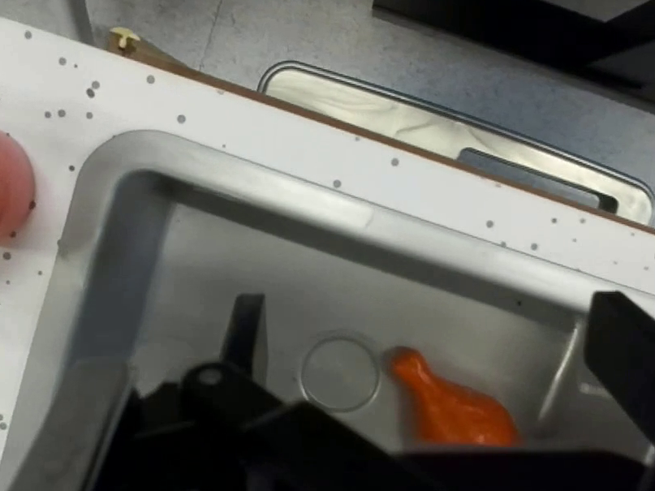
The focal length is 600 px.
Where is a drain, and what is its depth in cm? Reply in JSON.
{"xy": [342, 366], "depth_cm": 31.2}
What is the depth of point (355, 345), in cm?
31.0
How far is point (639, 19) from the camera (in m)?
0.613
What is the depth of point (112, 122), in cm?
23.4
